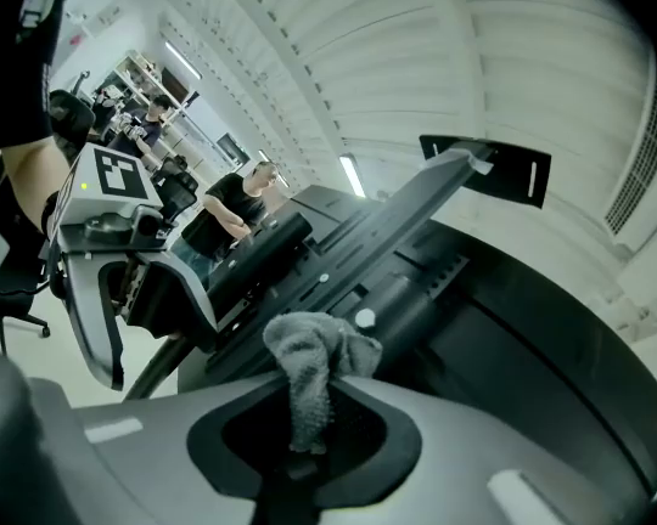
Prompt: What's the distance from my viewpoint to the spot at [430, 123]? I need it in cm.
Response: 122.6 cm

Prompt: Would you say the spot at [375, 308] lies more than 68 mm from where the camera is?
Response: yes

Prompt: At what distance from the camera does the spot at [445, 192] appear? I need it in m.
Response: 0.213 m

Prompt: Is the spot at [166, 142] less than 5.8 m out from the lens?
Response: yes

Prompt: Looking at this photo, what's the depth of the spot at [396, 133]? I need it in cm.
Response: 157.9 cm

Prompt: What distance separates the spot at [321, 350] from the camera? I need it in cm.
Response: 9.5 cm

